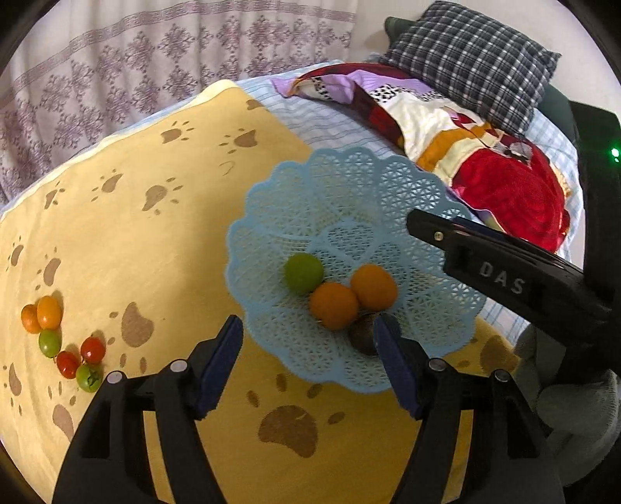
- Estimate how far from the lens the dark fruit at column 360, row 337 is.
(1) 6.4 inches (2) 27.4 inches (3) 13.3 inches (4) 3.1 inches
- (1) 6.4 inches
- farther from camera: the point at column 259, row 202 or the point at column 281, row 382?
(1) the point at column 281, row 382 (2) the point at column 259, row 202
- (2) the point at column 259, row 202
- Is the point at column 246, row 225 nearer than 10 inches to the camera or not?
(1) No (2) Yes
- (2) Yes
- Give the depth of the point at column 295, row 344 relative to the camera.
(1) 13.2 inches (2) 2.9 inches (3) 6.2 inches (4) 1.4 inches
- (3) 6.2 inches
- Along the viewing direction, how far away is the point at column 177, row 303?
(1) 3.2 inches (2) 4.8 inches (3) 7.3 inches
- (3) 7.3 inches
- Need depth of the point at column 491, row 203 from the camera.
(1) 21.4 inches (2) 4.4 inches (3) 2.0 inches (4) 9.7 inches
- (4) 9.7 inches
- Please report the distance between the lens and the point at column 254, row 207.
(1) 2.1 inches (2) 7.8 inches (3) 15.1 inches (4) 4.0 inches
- (2) 7.8 inches
